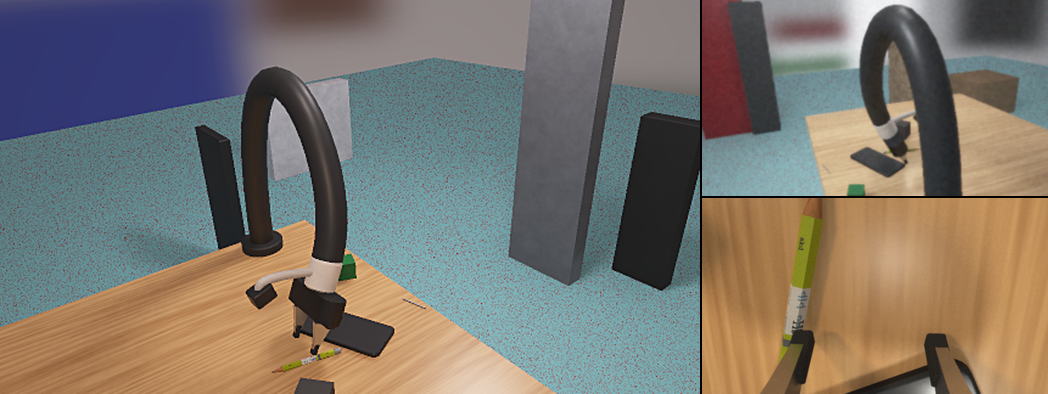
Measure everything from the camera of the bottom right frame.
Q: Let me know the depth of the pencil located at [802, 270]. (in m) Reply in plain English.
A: The pencil located at [802, 270] sits 0.103 meters from the camera.
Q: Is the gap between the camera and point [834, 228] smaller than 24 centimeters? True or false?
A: true
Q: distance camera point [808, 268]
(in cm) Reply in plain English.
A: In camera coordinates, point [808, 268] has a depth of 10.4 centimeters.
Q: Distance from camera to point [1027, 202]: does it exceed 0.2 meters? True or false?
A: false
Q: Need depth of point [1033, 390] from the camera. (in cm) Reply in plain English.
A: Point [1033, 390] sits 11.7 centimeters from the camera.
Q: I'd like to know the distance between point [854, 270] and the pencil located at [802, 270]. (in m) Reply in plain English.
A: The vector from point [854, 270] to the pencil located at [802, 270] has a length of 0.022 meters.
